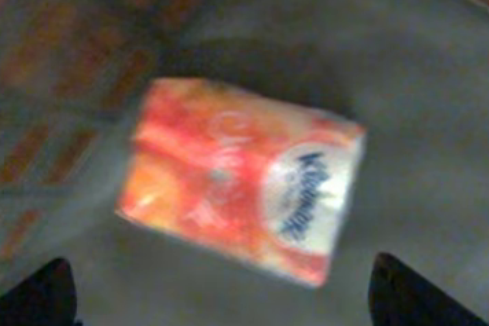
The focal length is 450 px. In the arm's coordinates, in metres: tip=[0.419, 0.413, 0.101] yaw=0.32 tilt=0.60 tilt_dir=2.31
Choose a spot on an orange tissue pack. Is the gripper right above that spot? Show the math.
Orange tissue pack: pixel (246, 160)
Where the gripper would land: (265, 239)
Gap right in the image ≈ -0.006 m
Gap up in the image ≈ 0.025 m
Image right, in the arm's axes = (cos(yaw), sin(yaw)) = (cos(0.32), sin(0.32)) = (0.949, 0.315)
Image up, in the arm's axes = (-sin(yaw), cos(yaw)) = (-0.315, 0.949)
Move = gap right · image right + gap up · image up = -0.006 · (0.949, 0.315) + 0.025 · (-0.315, 0.949) = (-0.014, 0.022) m
Goal = tip + move = (0.419, 0.413) + (-0.014, 0.022) = (0.405, 0.435) m
Length of the move = √((-0.014)² + 0.022²) = 0.026 m
Lined up (within 0.02 m)? 0.026 ≥ 0.02, so no
